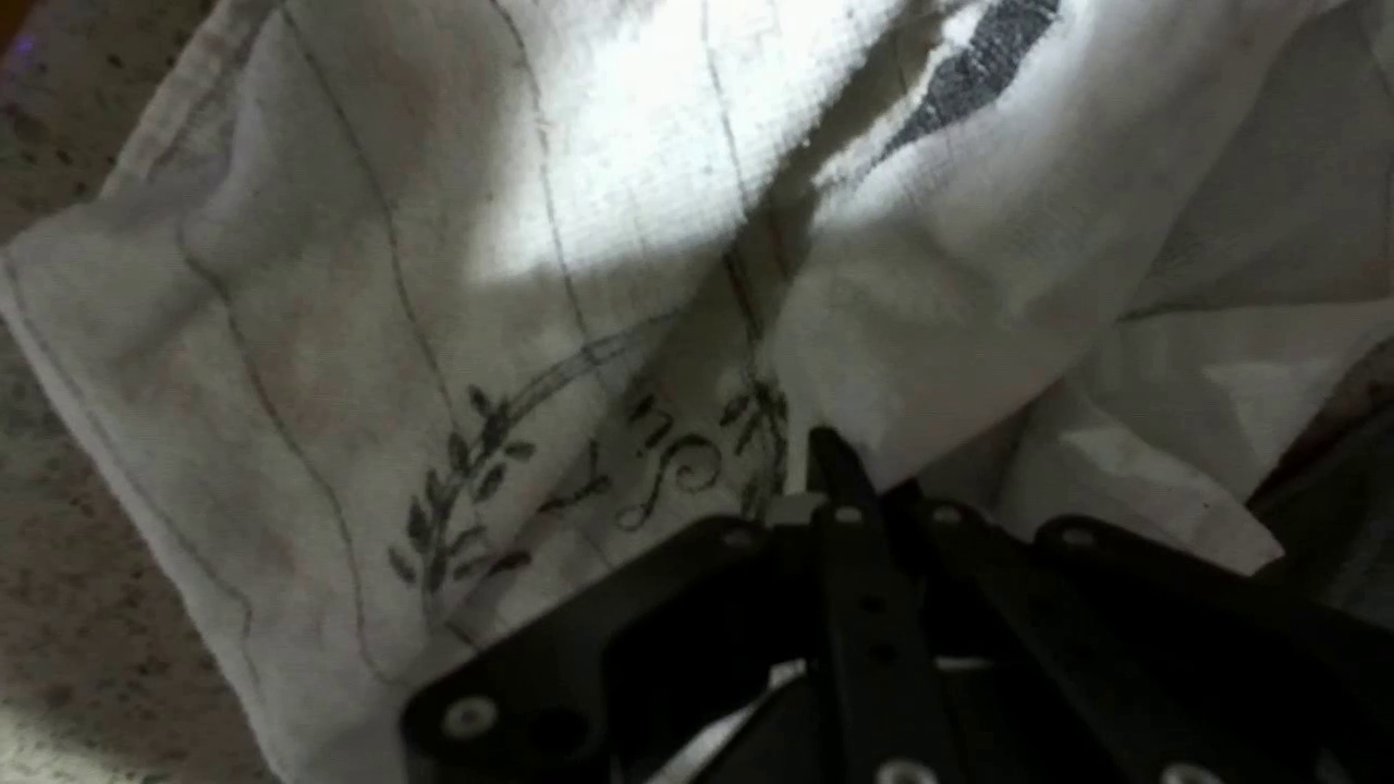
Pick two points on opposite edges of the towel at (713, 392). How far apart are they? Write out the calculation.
Real size ≈ 26.5 cm
Edge pixels: (47, 392), (1330, 392)
Size in pixels = 1330 − 47 = 1283 px
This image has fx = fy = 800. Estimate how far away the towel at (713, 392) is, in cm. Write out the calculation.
Depth = focal length × real size / size in pixels = 800 × 26.5 / 1283 = 16.5 cm
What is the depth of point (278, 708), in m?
0.192
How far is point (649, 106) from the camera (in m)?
0.143
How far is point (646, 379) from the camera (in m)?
0.175
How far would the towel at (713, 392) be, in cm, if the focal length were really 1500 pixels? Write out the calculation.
Depth = focal length × real size / size in pixels = 1500 × 26.5 / 1283 = 31.0 cm
